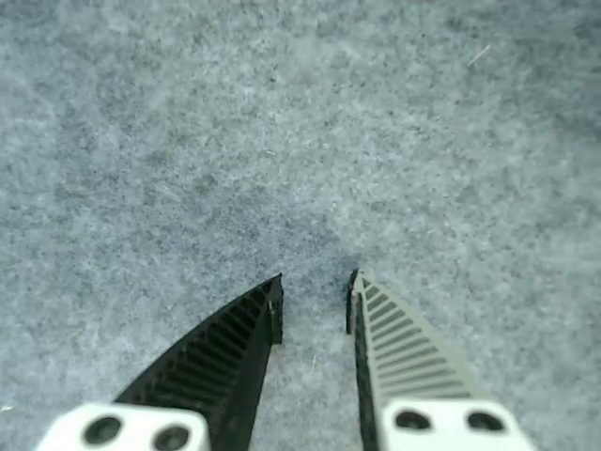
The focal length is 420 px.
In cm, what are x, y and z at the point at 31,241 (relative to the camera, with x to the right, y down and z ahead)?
(-8.1, 0.6, 12.9)

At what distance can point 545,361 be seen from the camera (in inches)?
4.78

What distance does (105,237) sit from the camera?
0.416 ft

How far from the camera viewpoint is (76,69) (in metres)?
0.12

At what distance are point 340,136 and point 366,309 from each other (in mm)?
48

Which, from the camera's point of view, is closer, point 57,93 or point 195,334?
point 195,334

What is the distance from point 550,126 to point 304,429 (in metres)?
0.11

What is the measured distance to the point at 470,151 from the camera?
11.7 cm

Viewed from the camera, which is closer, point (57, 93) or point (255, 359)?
point (255, 359)

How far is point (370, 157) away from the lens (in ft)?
0.39

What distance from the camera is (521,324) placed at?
121mm

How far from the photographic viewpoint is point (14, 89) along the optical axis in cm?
12.3

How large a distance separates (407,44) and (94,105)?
0.09 metres

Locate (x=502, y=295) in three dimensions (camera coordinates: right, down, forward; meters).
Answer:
(0.057, 0.020, 0.121)

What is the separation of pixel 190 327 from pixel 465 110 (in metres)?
0.10

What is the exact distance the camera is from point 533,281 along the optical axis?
119mm

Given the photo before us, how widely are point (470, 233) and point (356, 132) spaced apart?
0.141ft

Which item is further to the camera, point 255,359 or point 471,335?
point 471,335

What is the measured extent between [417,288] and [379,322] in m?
0.03

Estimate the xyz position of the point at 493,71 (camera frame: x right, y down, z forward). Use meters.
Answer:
(0.052, -0.041, 0.114)

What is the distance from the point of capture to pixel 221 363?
0.308 ft
